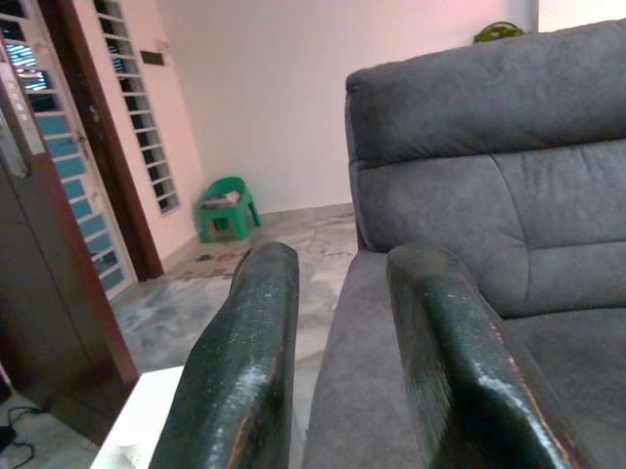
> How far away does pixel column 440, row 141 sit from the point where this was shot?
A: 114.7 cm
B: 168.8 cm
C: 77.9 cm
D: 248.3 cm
C
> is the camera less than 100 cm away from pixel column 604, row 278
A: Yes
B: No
A
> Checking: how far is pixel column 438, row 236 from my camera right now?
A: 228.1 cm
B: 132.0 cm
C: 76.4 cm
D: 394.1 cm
C
